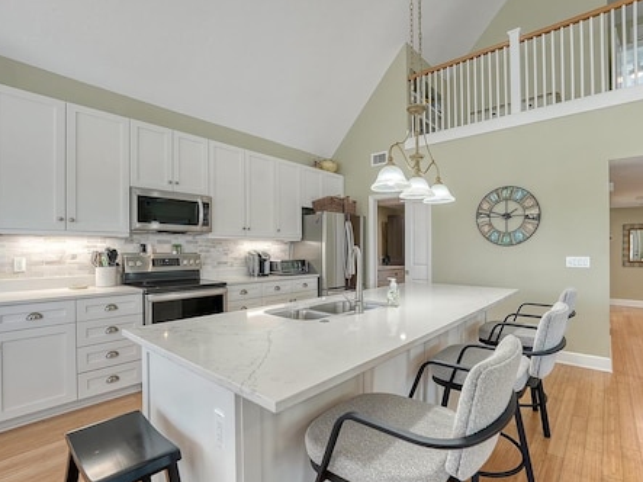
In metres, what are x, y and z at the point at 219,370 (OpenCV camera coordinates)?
(-0.31, 0.41, 1.13)

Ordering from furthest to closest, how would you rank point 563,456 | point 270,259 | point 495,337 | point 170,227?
1. point 270,259
2. point 170,227
3. point 495,337
4. point 563,456

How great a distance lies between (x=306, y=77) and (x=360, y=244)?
240 cm

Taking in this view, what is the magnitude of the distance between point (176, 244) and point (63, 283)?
1.02 meters

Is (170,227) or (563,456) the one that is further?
(170,227)

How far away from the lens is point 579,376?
124 inches

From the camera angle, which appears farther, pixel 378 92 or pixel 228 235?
pixel 378 92

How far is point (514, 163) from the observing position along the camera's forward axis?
3.84 meters

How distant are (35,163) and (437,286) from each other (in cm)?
350

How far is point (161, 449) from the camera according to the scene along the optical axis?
124 cm

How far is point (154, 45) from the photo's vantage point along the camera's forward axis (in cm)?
350

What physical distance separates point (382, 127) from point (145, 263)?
3595 millimetres

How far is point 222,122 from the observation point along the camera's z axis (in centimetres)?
441

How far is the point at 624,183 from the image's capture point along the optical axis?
442 cm

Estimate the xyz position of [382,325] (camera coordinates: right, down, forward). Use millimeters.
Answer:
(313, 424, 1701)

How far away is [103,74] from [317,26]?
2264 millimetres

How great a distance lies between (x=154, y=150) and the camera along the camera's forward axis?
11.8 ft

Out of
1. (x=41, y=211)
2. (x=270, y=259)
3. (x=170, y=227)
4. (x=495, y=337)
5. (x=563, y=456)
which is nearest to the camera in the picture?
(x=563, y=456)

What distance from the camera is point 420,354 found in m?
2.03

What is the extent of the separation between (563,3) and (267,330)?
20.0ft

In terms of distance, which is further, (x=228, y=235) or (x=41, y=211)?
(x=228, y=235)

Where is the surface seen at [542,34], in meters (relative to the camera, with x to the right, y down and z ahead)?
(2.49, -2.32, 3.72)

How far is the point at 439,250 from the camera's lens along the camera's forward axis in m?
4.46
